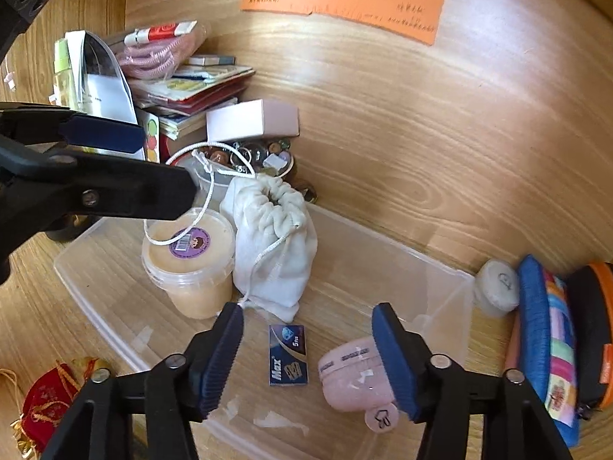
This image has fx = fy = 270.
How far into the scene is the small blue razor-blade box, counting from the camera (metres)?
0.19m, roughly.
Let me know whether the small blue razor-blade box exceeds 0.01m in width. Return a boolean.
true
